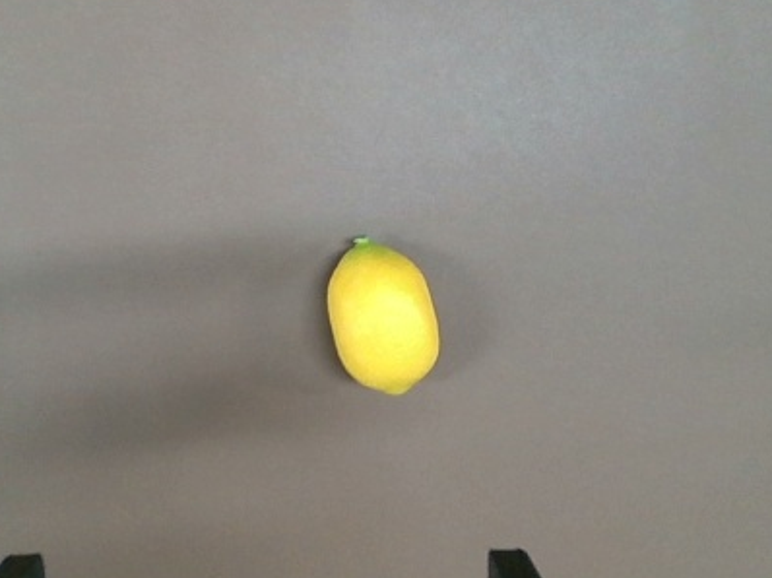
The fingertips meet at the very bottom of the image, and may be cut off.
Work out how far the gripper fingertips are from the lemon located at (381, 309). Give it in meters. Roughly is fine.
Roughly 0.24m.
